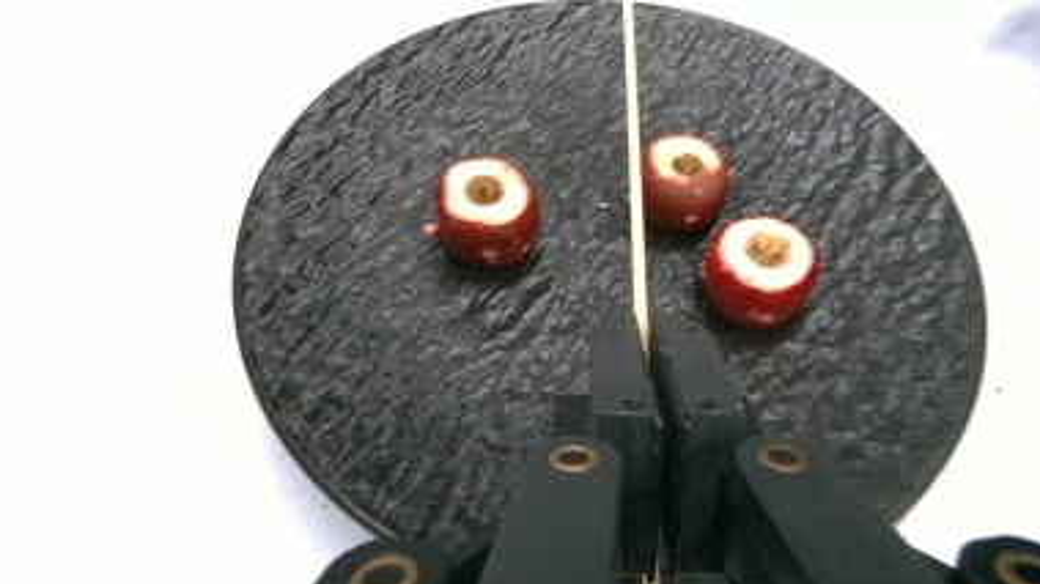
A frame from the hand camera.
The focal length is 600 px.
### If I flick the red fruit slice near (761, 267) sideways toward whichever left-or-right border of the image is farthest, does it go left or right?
left

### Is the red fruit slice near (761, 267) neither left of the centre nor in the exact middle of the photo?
yes

